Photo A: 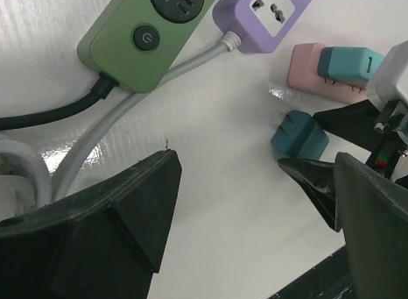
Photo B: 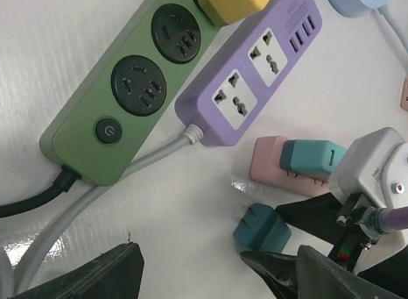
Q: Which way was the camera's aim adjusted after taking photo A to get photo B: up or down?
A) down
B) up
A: B
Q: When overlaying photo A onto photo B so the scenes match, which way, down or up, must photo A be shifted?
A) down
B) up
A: A
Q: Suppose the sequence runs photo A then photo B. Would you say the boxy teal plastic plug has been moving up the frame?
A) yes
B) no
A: B
